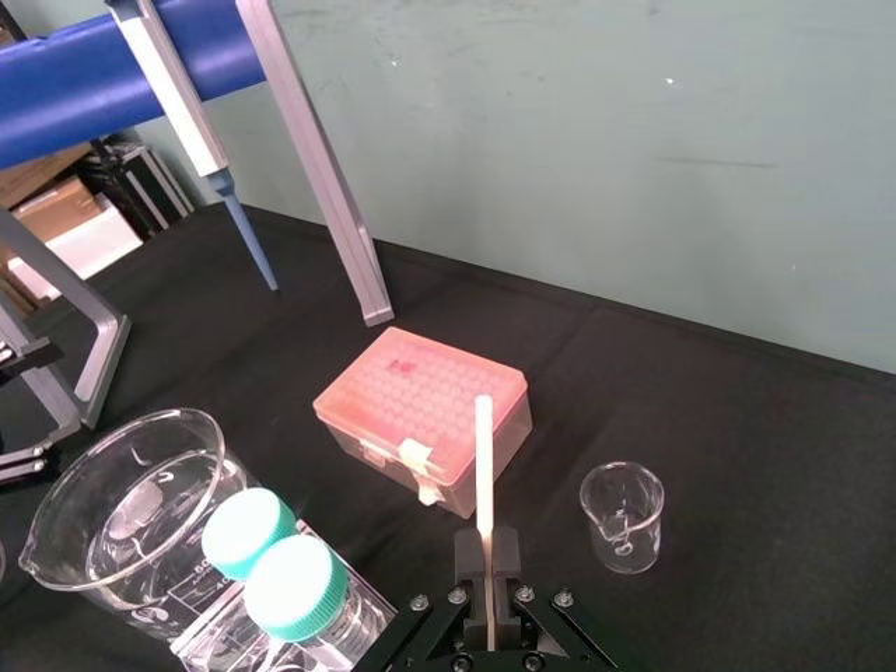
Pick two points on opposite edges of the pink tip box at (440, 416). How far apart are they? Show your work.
True size ~ 12.3 cm
Endpoints: (355, 360), (508, 461)
Size in pixels = sqrt((508 - 355)**2 + (461 - 360)**2) = 183 px
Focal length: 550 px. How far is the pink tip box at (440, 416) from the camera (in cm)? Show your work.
Depth = focal length * true size / size in pixels = 550 * 12.3 / 183 = 37.0 cm
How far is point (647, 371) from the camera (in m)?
0.380
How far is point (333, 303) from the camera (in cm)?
53.6
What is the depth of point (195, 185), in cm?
158.0
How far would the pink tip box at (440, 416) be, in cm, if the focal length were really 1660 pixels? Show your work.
Depth = focal length * true size / size in pixels = 1660 * 12.3 / 183 = 111.6 cm
